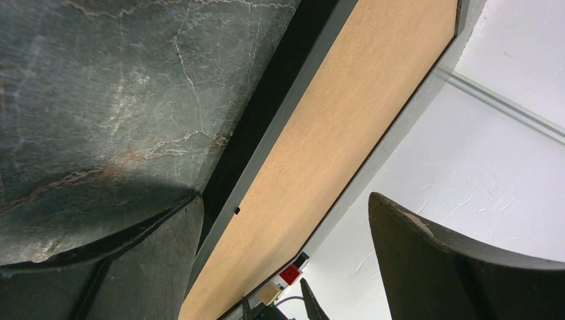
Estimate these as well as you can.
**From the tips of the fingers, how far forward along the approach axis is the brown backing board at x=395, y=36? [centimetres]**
13.7 cm

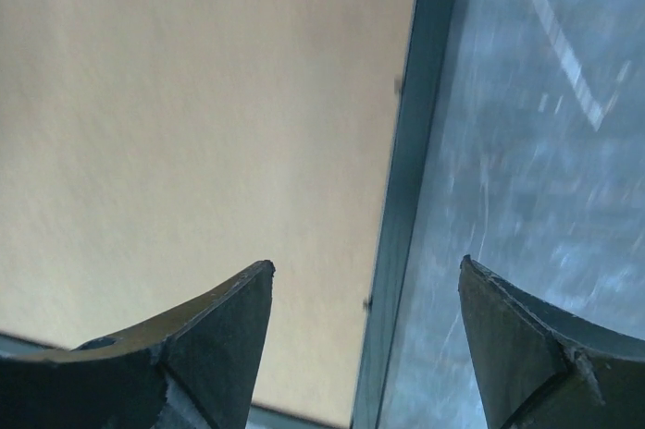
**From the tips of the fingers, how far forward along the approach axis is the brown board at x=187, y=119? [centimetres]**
10.3 cm

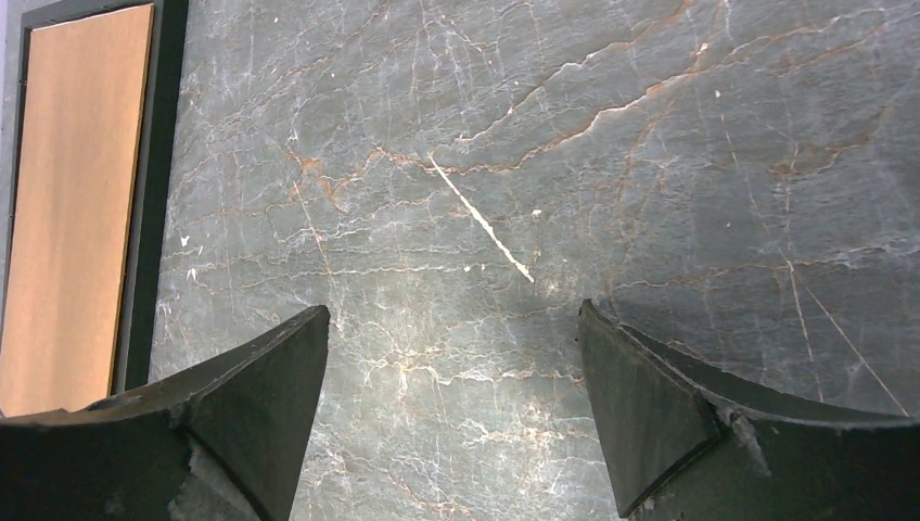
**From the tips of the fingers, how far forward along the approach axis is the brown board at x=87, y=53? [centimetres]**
29.3 cm

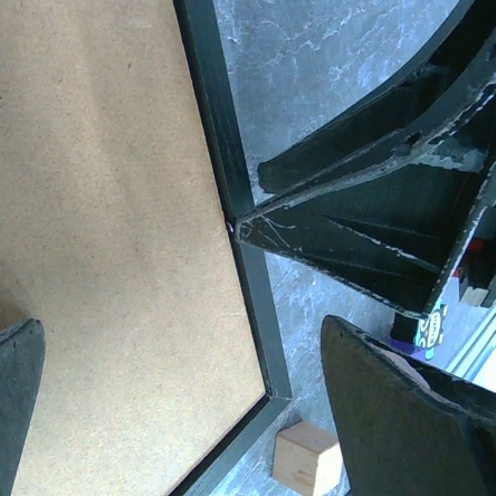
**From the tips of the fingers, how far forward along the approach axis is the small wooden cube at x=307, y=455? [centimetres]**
1.1 cm

